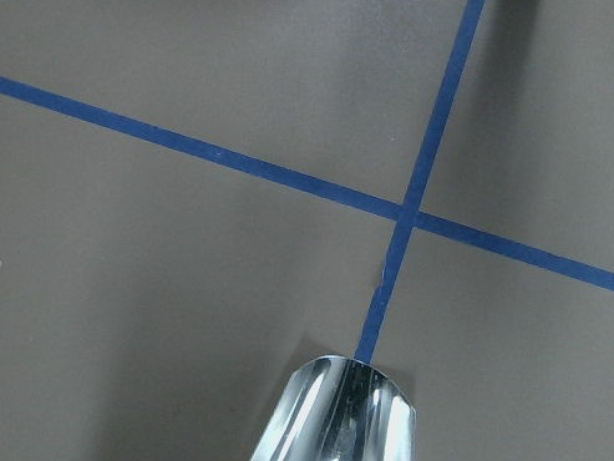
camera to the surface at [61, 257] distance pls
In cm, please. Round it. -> I'd say 34 centimetres.
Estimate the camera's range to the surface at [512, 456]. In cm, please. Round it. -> Approximately 33 centimetres.
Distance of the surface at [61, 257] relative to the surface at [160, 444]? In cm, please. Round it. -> Around 12 centimetres, point to point.
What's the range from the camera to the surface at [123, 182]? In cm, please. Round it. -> Roughly 34 centimetres.
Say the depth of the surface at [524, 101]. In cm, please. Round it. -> Around 35 centimetres.
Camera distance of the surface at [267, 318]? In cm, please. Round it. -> 34 centimetres, roughly.
